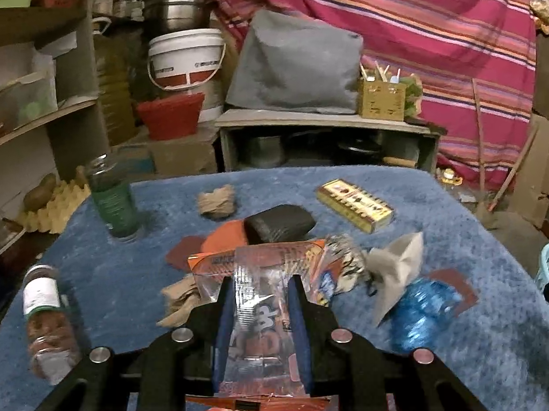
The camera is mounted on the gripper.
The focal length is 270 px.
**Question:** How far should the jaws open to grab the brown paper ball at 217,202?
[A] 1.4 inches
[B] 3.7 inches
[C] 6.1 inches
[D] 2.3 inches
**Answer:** [D] 2.3 inches

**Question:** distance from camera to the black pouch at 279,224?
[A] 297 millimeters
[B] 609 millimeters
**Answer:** [A] 297 millimeters

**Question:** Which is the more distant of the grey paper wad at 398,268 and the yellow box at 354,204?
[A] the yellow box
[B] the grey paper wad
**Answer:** [A] the yellow box

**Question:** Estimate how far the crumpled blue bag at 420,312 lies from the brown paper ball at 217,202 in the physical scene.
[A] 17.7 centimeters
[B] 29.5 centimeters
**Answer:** [B] 29.5 centimeters

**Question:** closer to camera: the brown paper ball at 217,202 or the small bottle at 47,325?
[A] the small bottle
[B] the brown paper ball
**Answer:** [A] the small bottle

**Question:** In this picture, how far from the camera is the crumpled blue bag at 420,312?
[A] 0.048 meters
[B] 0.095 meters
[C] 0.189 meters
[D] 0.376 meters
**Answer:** [C] 0.189 meters

